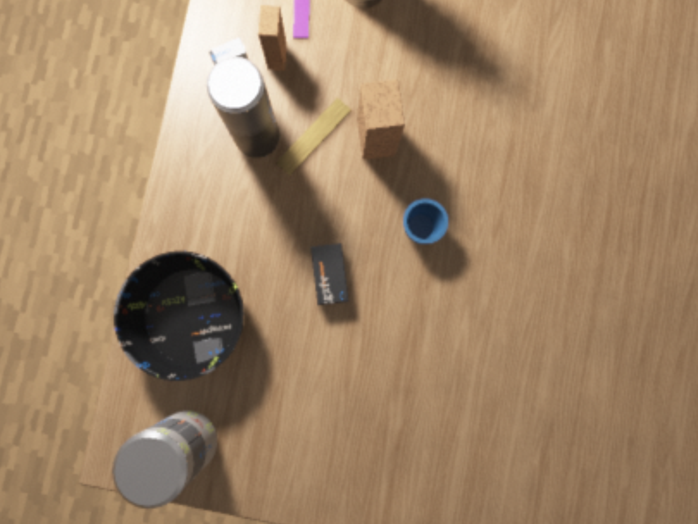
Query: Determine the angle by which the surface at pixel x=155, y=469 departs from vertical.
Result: 90 deg.
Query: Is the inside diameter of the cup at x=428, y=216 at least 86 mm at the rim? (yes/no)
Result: No.
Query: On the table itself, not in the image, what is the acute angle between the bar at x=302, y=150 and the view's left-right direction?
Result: 48 deg.
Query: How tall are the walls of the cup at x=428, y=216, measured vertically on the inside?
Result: 35 mm.
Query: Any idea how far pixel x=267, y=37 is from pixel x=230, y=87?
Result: 107 mm.
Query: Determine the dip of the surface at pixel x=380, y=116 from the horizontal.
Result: 0 deg.
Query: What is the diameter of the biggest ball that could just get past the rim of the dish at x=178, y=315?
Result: 128 mm.
